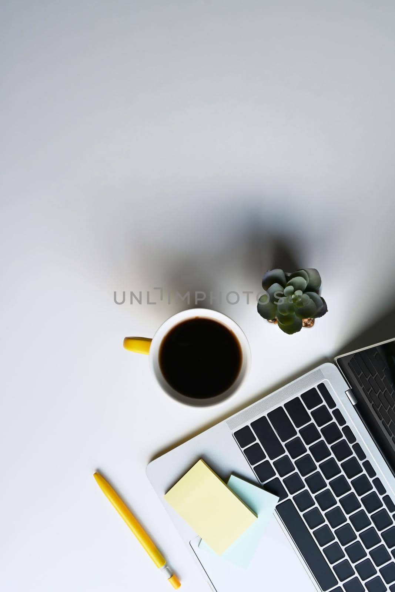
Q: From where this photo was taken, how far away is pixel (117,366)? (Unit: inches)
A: 21.9 in.
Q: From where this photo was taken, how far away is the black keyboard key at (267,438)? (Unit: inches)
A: 21.3 in.
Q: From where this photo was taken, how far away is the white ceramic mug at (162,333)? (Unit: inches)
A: 19.3 in.
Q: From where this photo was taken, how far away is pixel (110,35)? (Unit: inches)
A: 22.2 in.
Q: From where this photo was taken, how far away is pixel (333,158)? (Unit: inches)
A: 21.4 in.
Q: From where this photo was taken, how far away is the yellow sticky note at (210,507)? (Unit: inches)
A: 21.1 in.
